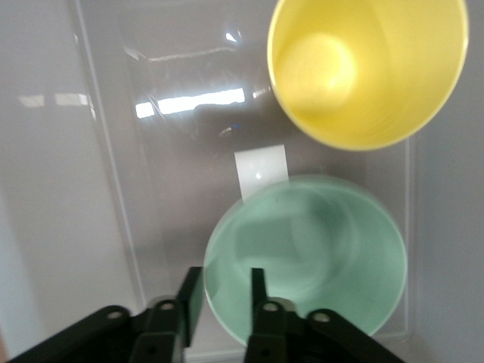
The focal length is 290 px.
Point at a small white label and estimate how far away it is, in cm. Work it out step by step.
Pixel: (261, 171)
Edges: (238, 177), (287, 168)
Apparent span = √((287 - 238)² + (177 - 168)²) = 50 px
Physical span ≈ 3.5 cm
Depth = focal length · physical span / apparent span = 290 · 3.5 / 50 = 20.3 cm
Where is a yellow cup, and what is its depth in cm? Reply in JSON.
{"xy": [362, 68], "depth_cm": 18.3}
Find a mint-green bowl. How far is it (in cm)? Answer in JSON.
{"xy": [317, 249], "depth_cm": 22.3}
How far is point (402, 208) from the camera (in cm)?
21.6
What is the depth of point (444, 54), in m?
0.121
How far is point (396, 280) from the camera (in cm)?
18.0
